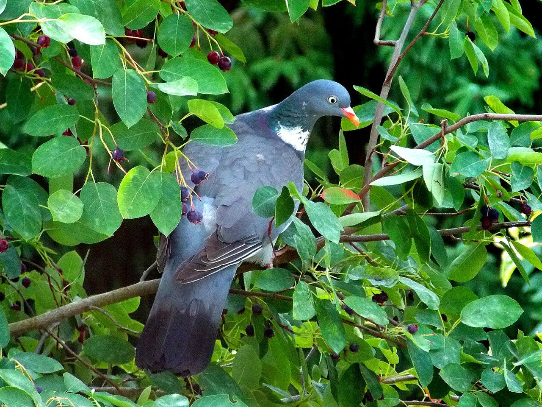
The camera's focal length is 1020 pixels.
width of the wood pigeon at (228,224)? Answer: Looks like 13.9 centimetres.
Which would need a longer box to fit in, the green leaf at (196,73) or the wood pigeon at (228,224)? Answer: The wood pigeon, at its longest.
